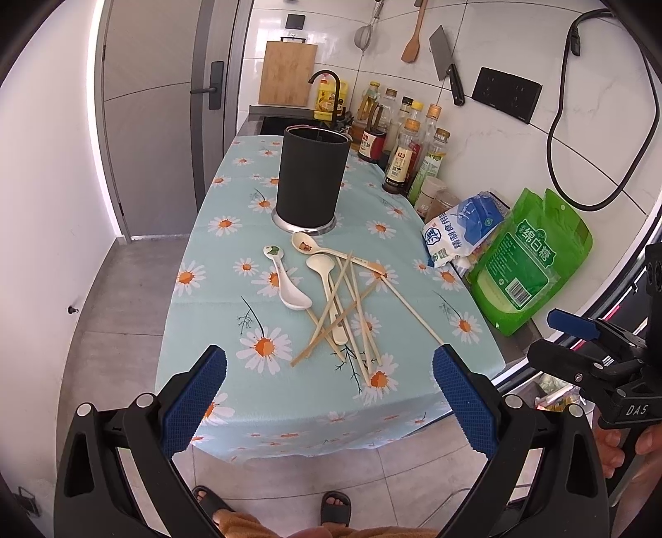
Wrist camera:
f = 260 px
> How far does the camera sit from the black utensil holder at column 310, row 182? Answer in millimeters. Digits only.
368
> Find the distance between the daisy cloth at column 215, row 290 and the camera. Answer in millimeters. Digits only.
314
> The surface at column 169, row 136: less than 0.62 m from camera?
no
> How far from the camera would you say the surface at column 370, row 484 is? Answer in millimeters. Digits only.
818
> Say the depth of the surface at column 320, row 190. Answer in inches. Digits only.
15.1
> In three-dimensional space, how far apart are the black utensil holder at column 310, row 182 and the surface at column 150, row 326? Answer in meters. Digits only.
1.269
